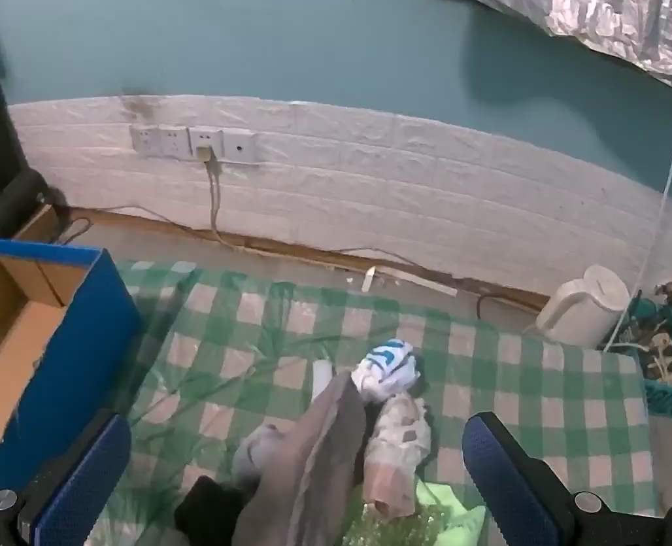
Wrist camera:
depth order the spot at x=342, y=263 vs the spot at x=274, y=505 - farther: the spot at x=342, y=263
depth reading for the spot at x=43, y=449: 25 cm
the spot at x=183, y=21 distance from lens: 65 cm
